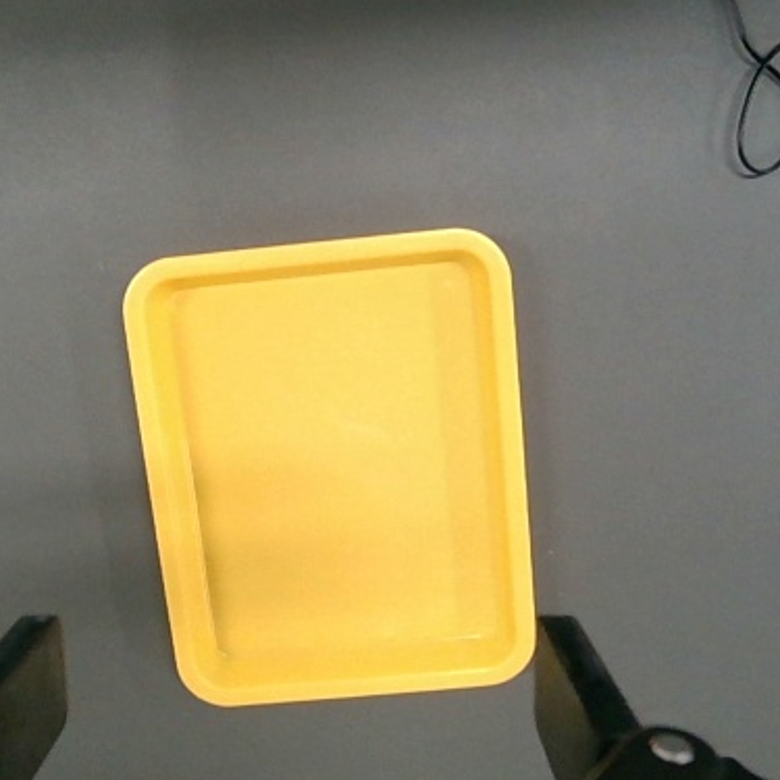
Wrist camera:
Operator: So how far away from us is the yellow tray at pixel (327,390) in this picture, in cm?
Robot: About 58.5 centimetres
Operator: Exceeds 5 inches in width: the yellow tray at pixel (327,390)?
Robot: Yes
